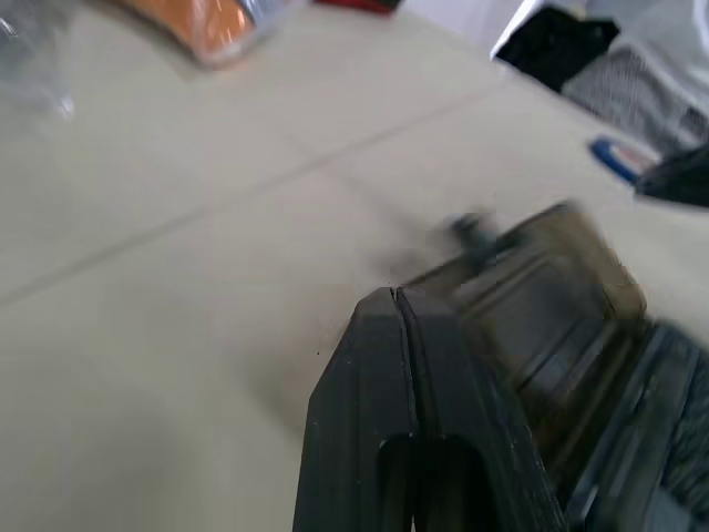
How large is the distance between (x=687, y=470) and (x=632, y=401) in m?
0.028

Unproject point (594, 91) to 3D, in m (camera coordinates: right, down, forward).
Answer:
(0.433, -0.325, 0.775)

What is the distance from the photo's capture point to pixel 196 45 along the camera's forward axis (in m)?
0.287

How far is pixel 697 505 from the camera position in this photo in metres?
0.149

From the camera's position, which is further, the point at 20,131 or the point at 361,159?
the point at 361,159

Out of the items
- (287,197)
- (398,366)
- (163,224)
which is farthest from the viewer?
(287,197)

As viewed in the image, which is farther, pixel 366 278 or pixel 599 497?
pixel 366 278

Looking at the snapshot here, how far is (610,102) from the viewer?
0.769 metres

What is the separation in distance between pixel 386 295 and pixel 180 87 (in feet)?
0.781

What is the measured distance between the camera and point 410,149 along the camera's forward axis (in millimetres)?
307

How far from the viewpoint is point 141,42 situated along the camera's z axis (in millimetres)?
279

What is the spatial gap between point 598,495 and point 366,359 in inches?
4.71

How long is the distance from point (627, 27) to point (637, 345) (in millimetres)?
868

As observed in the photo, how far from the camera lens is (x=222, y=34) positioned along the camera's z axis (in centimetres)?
29.8

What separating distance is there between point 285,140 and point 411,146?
99mm

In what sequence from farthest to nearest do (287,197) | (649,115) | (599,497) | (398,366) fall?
(649,115)
(287,197)
(599,497)
(398,366)

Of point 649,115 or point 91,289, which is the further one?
point 649,115

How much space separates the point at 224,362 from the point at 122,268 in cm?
5.4

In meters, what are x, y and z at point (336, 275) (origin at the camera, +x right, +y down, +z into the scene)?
(-0.008, 0.002, 0.188)

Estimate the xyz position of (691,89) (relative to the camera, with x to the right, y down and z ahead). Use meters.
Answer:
(0.582, -0.314, 0.737)

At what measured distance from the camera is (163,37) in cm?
29.5

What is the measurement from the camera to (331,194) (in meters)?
0.233

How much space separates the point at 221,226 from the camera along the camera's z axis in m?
0.189
